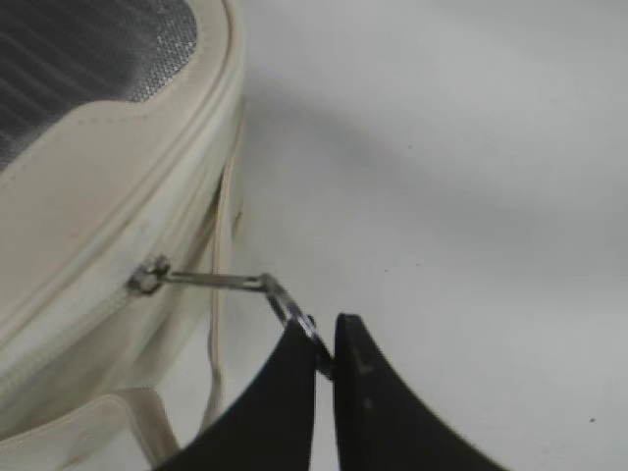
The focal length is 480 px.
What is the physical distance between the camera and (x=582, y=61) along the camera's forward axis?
1.056ft

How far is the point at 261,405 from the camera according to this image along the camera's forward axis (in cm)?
7.9

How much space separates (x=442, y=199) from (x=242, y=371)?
14.2cm

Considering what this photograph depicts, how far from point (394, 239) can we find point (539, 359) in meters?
0.09

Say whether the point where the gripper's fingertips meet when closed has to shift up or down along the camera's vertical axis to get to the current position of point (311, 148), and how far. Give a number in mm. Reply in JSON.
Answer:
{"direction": "up", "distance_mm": 78}

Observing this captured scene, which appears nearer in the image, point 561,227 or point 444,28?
point 561,227

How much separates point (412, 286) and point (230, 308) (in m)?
0.10

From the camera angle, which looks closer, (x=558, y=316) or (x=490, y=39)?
(x=558, y=316)

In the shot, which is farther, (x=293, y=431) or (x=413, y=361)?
(x=413, y=361)

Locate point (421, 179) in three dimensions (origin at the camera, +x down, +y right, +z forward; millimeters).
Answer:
(-24, 62, 281)

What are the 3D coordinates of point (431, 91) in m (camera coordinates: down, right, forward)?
(-0.082, 0.075, 0.310)

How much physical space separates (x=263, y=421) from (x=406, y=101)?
0.868ft

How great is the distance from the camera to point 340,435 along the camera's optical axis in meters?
0.10

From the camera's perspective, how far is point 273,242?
0.863 ft

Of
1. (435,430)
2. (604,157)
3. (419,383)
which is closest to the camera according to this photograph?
(435,430)

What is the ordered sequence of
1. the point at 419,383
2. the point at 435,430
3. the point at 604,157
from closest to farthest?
the point at 435,430
the point at 419,383
the point at 604,157

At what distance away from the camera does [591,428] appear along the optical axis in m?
0.22

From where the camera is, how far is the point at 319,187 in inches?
10.97

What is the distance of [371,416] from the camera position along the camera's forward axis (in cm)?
7.6

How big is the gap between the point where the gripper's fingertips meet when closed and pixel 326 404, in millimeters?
120

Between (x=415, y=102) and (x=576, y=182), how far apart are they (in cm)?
10.5

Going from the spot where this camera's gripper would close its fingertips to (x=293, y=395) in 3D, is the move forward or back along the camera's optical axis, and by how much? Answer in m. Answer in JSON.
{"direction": "back", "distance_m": 0.037}

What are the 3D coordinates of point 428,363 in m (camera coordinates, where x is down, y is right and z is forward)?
(0.069, 0.055, 0.234)

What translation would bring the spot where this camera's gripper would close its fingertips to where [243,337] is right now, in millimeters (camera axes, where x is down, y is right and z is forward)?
(24, -38, 122)

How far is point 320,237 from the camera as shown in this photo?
0.26m

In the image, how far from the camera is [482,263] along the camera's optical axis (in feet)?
0.84

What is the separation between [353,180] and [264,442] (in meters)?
0.22
